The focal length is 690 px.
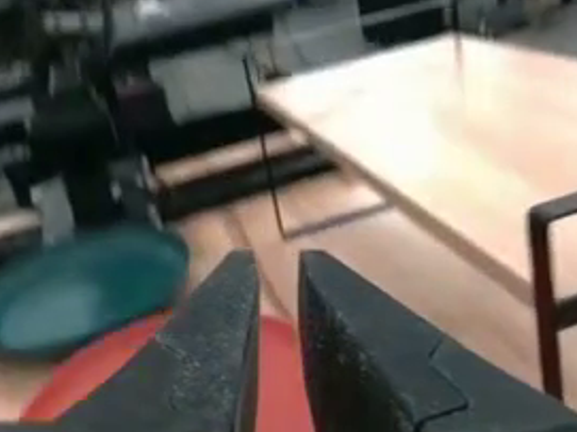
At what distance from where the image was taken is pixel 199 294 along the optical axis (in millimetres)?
89

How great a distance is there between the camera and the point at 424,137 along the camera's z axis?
409 mm

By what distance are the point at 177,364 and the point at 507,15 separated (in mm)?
3863

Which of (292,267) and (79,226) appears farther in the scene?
(79,226)

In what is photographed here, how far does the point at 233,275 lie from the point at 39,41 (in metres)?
0.461

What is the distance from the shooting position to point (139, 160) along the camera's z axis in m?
0.762

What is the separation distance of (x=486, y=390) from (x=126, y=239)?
0.612 meters

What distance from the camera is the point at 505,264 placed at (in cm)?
27.2

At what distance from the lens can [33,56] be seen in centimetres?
50.0

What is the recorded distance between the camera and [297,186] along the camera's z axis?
0.748 metres

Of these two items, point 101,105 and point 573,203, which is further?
point 101,105

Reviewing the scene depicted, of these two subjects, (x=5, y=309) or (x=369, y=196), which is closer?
(x=5, y=309)

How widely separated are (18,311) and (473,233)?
441 mm

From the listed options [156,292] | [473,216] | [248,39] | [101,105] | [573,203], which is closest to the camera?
[573,203]

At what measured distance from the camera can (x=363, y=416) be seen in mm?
80

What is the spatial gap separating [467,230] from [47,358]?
36.7 centimetres

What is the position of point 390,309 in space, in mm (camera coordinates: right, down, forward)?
(12, 11, 86)

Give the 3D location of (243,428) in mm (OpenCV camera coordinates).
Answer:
(-5, 23, 78)

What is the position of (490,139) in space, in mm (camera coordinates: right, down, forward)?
(110, -43, 387)

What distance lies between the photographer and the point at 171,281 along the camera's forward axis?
57.7 cm

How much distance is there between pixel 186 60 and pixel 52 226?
0.525 m

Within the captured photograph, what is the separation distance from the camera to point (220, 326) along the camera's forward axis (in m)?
0.079

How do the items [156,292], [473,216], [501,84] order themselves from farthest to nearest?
[156,292] → [501,84] → [473,216]
